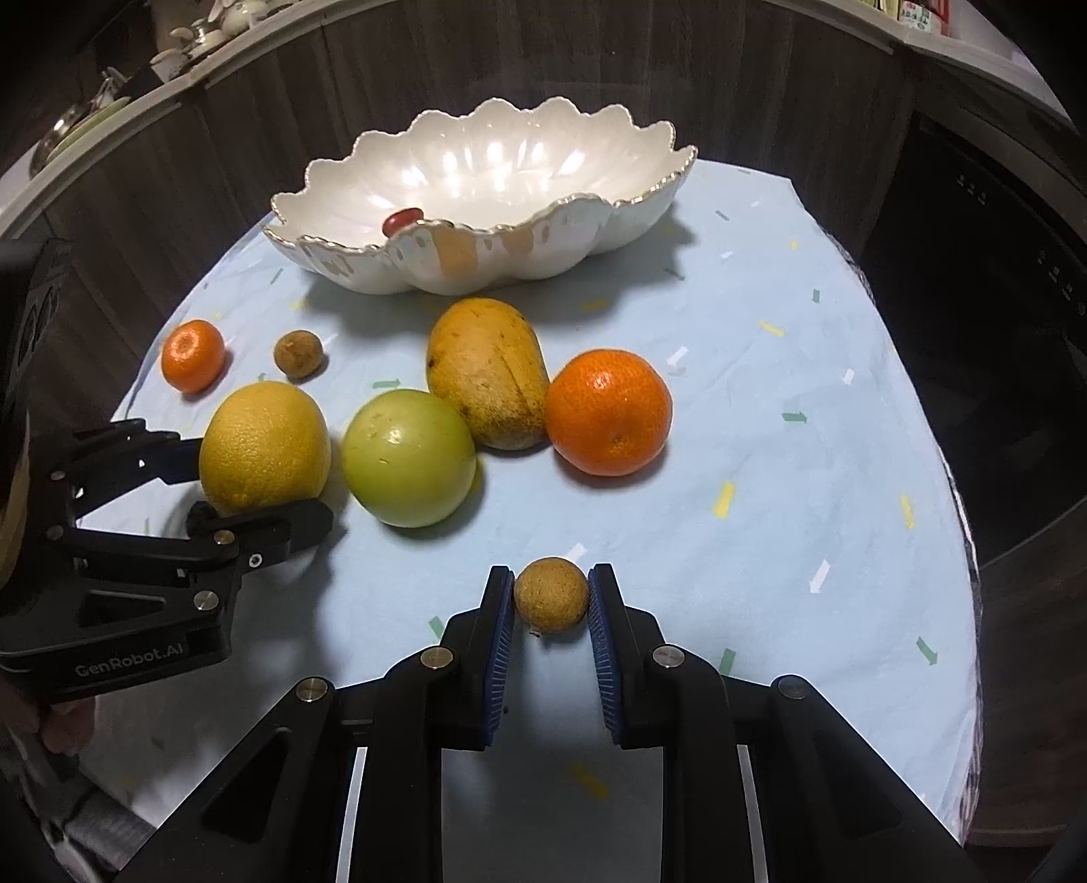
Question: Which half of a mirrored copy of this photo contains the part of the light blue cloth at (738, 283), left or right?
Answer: left

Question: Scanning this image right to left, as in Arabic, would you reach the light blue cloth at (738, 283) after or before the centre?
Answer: before

